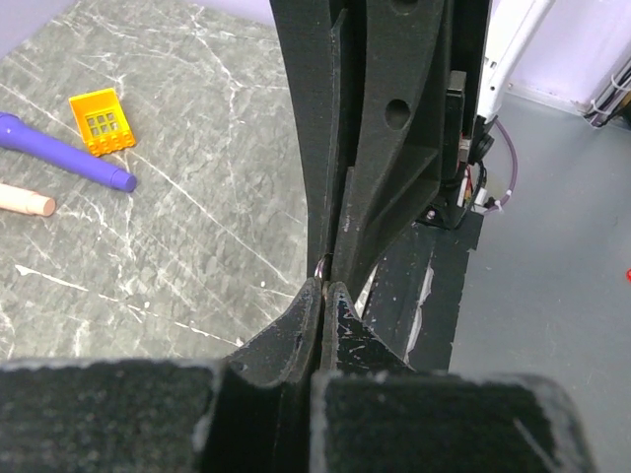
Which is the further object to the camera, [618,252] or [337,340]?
[618,252]

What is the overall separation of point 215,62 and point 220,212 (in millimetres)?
325

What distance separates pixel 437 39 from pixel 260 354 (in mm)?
108

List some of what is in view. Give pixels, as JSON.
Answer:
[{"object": "thin metal keyring", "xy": [318, 270]}]

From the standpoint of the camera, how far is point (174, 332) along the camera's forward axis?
1.711 ft

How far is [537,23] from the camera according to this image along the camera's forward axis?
44.9 cm

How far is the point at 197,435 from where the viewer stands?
0.038 metres

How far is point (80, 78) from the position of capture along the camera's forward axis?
0.735 m

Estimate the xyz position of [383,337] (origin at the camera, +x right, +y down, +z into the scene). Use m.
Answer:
(0.085, 0.126, 0.527)

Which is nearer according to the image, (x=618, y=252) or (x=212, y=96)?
(x=618, y=252)

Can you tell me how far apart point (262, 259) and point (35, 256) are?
28.7 cm

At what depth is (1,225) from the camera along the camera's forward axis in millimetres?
585

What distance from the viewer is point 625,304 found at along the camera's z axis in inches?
22.16

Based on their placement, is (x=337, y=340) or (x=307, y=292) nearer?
(x=337, y=340)

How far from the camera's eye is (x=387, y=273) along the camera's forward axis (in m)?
0.571

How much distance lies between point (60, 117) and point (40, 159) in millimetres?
88

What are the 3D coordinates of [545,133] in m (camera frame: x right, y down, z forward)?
(0.410, -0.184, 0.728)

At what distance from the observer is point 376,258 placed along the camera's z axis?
0.568 feet
